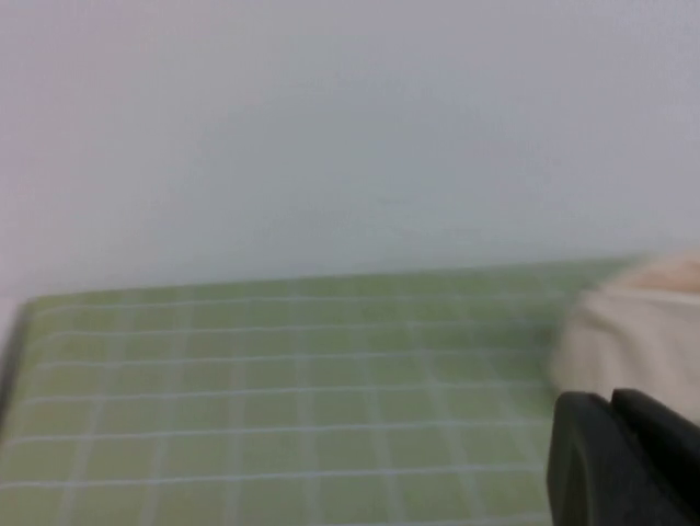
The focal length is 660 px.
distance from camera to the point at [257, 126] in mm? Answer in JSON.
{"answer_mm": 576}
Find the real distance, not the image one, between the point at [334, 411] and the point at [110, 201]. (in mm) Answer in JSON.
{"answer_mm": 283}
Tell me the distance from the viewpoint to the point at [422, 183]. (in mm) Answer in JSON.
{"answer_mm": 628}
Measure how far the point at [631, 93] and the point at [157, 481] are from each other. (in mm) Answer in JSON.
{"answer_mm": 516}
